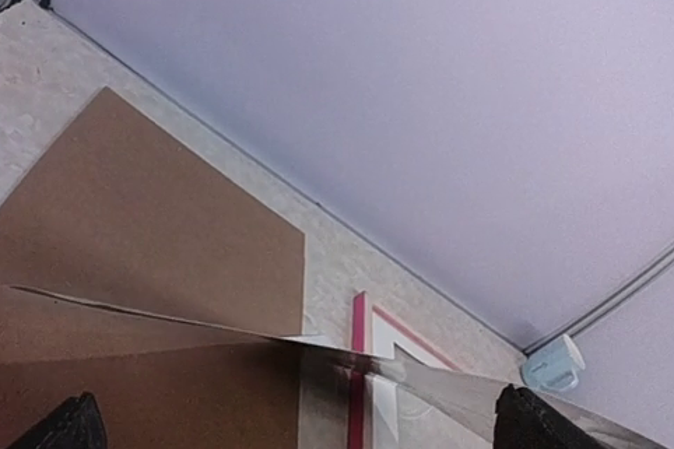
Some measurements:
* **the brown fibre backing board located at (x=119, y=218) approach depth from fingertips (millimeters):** 301
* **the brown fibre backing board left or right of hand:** left
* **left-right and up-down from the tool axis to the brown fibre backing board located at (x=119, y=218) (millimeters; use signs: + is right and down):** (-151, 127)
